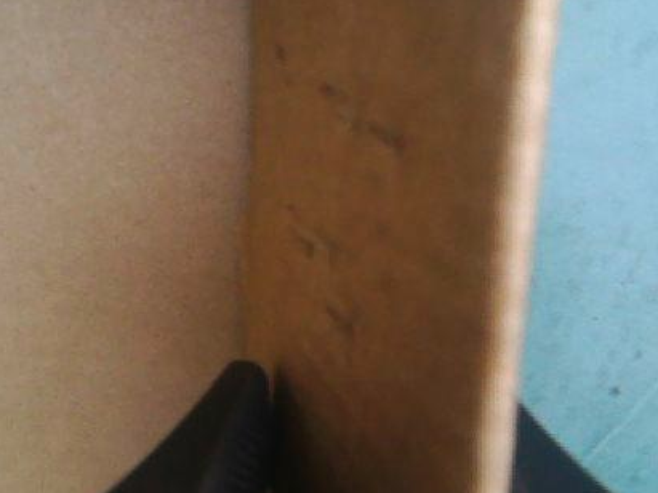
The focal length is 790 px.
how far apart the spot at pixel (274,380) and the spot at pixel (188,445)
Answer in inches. 1.5 inches
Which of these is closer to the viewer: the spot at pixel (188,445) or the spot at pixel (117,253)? the spot at pixel (188,445)
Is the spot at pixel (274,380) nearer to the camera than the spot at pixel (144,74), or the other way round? the spot at pixel (274,380)
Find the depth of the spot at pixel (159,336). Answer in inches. 6.4 inches
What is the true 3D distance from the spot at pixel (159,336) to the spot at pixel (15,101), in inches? 2.1 inches
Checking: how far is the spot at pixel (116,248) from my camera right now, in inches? 6.2 inches
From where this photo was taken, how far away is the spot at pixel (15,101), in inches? 6.0 inches
